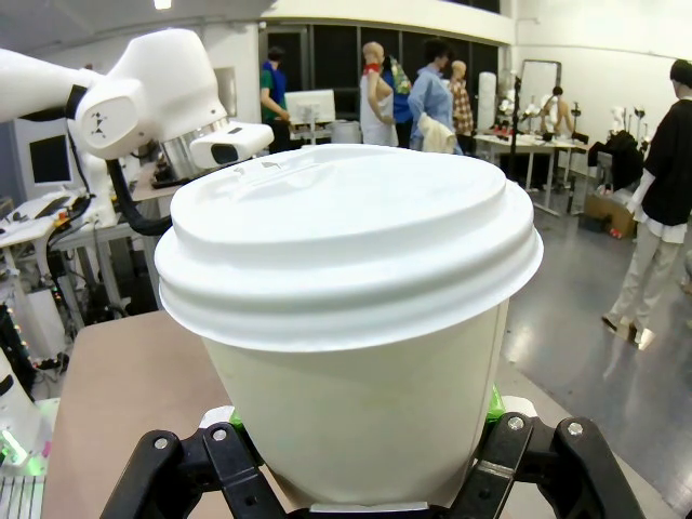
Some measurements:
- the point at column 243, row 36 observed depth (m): 5.21
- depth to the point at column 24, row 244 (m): 1.75
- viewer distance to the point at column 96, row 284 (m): 2.27
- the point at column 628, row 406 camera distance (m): 1.58
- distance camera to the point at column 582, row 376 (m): 1.83
